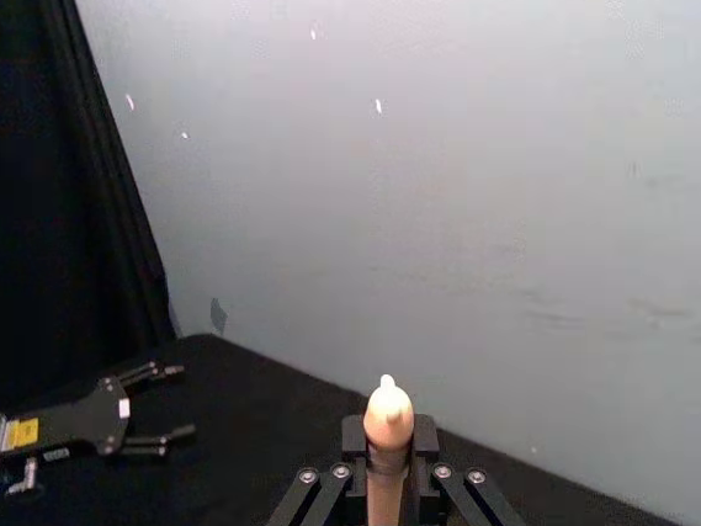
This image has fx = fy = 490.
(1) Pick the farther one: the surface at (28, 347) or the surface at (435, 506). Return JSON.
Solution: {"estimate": "surface at (28, 347)"}
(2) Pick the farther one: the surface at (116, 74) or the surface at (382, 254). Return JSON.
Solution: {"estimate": "surface at (116, 74)"}
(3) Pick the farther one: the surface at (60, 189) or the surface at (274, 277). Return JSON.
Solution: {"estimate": "surface at (60, 189)"}
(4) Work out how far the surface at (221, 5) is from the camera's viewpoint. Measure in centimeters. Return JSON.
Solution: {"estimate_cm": 62.5}
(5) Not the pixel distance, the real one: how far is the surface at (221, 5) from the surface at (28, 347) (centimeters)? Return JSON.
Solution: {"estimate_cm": 72.6}
